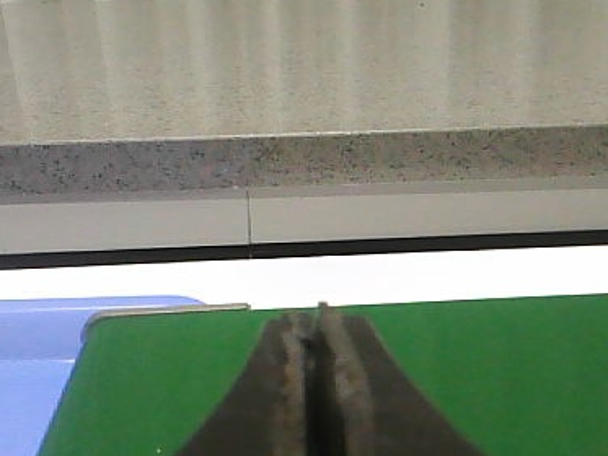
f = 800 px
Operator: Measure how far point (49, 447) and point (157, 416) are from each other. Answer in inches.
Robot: 1.6 inches
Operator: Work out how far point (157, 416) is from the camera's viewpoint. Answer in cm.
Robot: 31.9 centimeters
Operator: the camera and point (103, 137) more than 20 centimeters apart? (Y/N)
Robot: Y
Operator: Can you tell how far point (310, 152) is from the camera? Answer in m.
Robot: 0.550 meters
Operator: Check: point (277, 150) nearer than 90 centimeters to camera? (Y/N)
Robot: Y
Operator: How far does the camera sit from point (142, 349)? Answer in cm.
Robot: 36.0 centimeters
